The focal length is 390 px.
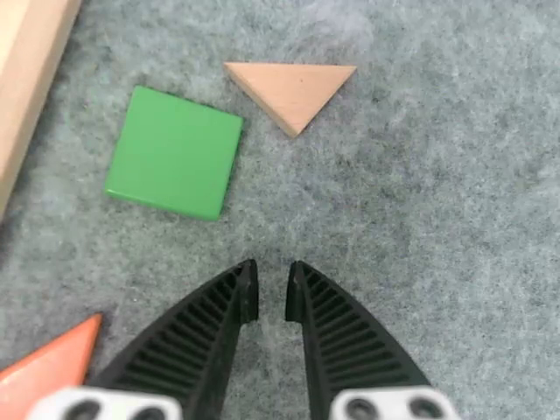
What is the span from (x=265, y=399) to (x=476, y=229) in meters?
0.102

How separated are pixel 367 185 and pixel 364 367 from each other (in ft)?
0.248

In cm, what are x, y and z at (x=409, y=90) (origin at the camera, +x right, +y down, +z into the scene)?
(4.6, -4.6, 15.3)

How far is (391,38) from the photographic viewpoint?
0.152 metres

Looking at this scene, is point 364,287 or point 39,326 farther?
point 364,287

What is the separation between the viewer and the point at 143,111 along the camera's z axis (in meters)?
0.119

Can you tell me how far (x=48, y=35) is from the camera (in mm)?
119

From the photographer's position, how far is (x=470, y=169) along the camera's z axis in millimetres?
158

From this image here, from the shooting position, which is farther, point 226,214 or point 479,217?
point 479,217

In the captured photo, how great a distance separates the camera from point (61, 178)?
0.120 metres

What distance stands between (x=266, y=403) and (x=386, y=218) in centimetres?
7.7

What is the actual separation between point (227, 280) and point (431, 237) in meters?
0.082

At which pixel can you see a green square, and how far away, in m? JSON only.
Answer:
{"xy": [173, 153], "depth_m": 0.120}

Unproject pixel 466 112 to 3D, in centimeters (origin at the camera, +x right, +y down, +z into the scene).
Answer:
(7.1, -4.0, 15.9)

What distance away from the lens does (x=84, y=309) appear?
120 millimetres

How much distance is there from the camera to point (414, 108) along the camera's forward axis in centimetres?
15.3

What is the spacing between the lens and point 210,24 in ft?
0.439

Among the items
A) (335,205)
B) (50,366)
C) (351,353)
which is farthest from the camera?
(335,205)

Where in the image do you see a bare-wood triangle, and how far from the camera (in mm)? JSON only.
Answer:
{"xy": [290, 87], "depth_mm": 133}
